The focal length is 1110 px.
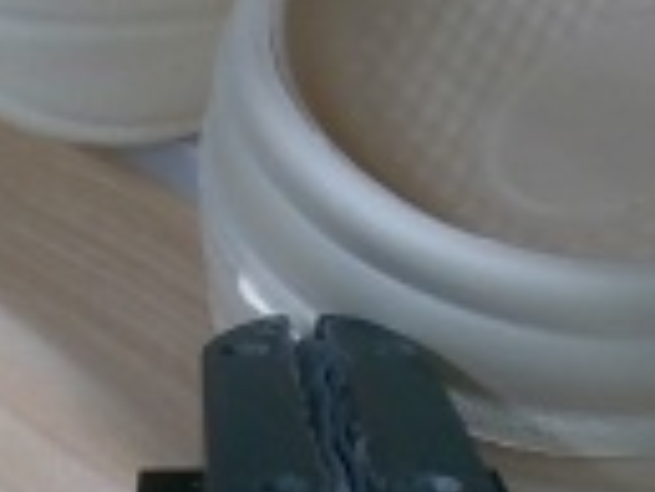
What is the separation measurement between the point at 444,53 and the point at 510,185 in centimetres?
1.8

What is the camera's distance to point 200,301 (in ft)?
0.563

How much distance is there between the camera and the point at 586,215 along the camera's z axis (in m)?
0.126

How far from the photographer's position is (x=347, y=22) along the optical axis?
0.125 metres

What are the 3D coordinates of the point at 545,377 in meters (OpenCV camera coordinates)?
(0.019, 0.012, 0.100)

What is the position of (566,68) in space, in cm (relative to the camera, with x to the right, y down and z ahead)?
(2.8, -2.1, 13.8)

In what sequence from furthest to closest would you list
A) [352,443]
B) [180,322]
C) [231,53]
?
1. [180,322]
2. [231,53]
3. [352,443]

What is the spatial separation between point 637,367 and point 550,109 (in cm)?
4.5

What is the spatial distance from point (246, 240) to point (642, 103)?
0.060 meters

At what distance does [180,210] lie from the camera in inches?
7.20

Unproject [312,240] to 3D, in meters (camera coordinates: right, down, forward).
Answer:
(-0.001, 0.000, 0.089)

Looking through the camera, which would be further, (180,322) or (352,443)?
(180,322)

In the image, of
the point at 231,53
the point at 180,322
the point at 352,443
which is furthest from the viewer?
the point at 180,322

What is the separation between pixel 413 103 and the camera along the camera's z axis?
130 millimetres

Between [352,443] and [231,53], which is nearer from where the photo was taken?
[352,443]

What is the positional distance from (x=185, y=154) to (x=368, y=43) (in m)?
0.058

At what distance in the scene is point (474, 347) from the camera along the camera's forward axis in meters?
0.088

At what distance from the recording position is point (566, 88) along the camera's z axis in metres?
0.136

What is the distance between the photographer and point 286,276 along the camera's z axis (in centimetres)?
9.5

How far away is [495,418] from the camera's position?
0.086 m
